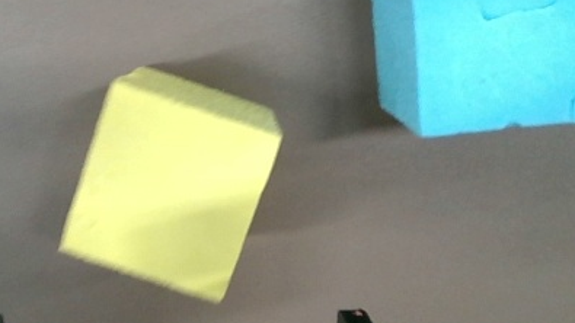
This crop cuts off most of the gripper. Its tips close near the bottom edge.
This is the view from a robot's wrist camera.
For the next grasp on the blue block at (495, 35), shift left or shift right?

right

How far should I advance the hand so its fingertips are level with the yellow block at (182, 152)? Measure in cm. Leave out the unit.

2.8

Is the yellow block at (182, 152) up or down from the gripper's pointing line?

up

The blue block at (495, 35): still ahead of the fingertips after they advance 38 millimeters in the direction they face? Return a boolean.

false

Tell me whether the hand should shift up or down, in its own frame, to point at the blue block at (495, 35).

up

